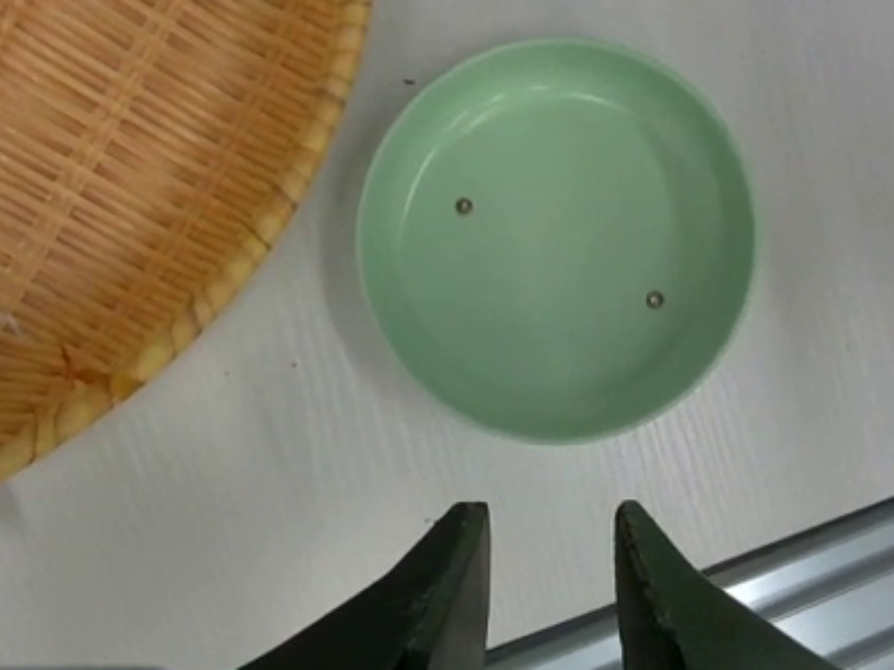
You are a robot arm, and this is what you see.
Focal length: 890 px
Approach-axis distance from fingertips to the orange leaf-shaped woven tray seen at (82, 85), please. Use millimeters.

About 134 millimeters.

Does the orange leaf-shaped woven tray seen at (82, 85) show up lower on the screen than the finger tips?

No.

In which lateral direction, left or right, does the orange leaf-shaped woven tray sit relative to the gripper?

Left.

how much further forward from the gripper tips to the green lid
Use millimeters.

About 145 millimeters.

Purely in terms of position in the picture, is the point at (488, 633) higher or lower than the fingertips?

Lower.

